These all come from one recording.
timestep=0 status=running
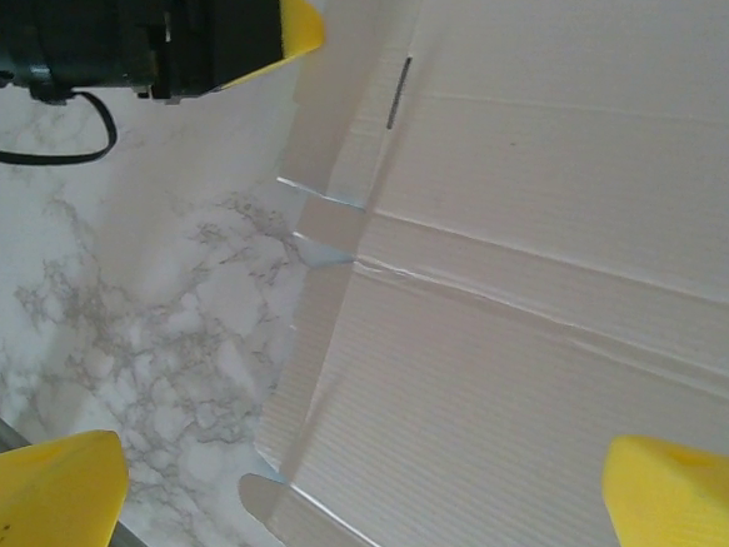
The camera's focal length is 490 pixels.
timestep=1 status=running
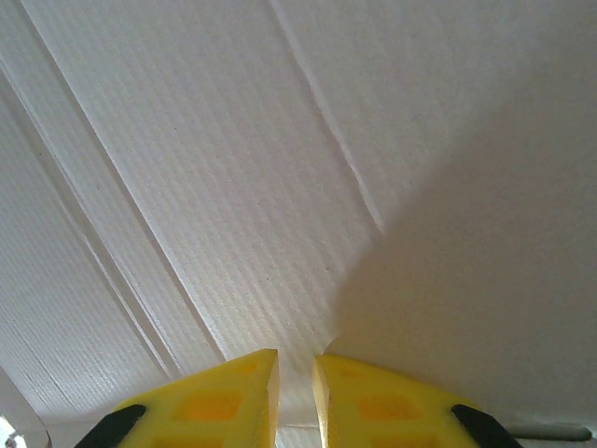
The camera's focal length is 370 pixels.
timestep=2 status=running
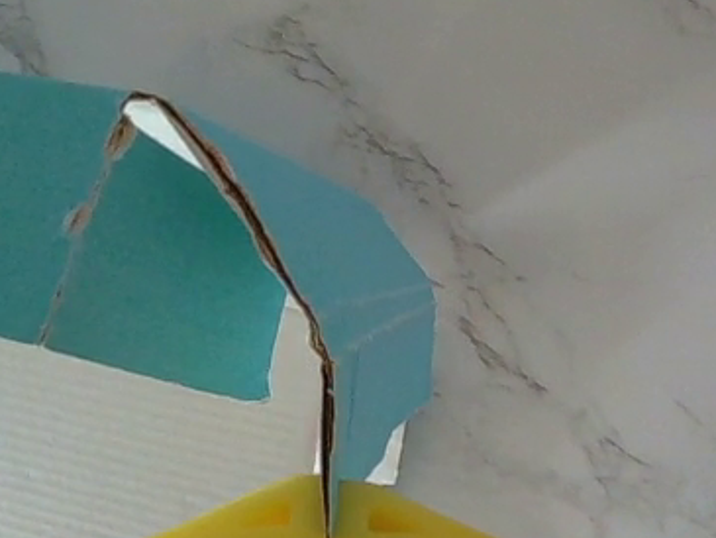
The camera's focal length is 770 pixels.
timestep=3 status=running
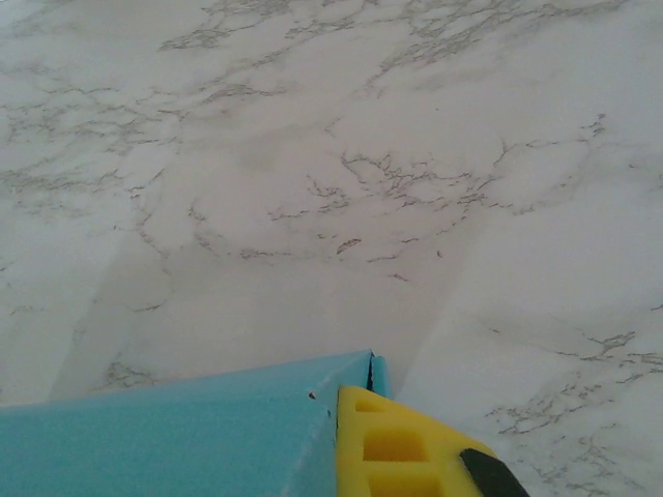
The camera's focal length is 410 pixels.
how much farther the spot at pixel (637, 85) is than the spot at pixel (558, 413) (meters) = 0.06
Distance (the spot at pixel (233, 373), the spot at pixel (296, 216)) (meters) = 0.09
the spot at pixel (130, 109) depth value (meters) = 0.32
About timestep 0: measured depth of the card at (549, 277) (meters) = 0.21
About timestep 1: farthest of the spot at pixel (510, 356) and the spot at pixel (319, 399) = spot at pixel (319, 399)
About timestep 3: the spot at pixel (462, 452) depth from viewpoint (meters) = 0.06
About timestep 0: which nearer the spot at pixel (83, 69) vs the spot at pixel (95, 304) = spot at pixel (83, 69)
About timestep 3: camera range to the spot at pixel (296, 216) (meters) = 0.24
